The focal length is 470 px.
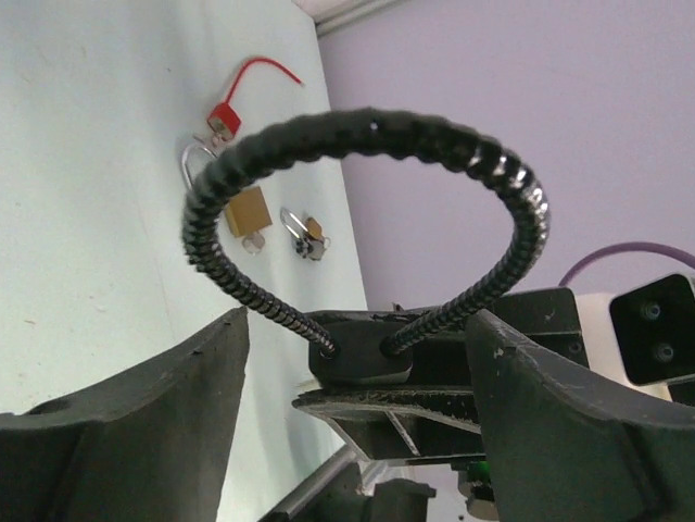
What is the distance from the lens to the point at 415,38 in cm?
81.2

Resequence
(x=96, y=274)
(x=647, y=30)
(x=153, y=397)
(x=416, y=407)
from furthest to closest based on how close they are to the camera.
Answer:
(x=647, y=30)
(x=96, y=274)
(x=416, y=407)
(x=153, y=397)

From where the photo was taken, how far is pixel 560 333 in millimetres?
194

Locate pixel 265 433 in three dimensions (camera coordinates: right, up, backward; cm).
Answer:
(-9.1, -19.2, -52.2)

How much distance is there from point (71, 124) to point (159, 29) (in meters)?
0.171

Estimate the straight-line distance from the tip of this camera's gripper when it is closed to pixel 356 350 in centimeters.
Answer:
1.1

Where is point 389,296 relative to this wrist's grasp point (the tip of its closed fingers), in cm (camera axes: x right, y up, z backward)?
(7.3, -4.5, -69.9)

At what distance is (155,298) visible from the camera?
42.5 cm

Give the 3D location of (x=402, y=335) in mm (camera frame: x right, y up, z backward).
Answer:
(17, -23, -145)

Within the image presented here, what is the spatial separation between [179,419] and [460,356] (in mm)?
120

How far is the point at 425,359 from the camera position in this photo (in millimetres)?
183

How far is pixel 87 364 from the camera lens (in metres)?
0.358

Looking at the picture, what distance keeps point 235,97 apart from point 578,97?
1.673 feet

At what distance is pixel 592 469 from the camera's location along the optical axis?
0.225 feet

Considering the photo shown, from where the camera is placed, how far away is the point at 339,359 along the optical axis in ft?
0.501

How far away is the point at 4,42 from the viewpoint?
348mm

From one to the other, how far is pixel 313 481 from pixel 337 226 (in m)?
0.380

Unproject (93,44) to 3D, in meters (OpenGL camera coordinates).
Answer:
(-0.222, 0.190, -0.415)

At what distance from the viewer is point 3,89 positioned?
34.1 cm

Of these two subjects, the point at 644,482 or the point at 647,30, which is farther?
the point at 647,30

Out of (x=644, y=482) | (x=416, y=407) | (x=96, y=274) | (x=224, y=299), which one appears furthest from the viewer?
(x=224, y=299)

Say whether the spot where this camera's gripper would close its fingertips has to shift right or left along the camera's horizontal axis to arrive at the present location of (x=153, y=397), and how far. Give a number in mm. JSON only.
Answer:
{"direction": "left", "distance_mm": 37}

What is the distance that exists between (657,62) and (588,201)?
217mm

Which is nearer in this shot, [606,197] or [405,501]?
[405,501]

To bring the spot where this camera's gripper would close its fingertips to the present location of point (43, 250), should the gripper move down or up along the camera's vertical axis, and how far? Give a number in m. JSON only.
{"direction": "up", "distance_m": 0.027}

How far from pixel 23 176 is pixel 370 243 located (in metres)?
0.588

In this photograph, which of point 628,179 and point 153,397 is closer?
point 153,397
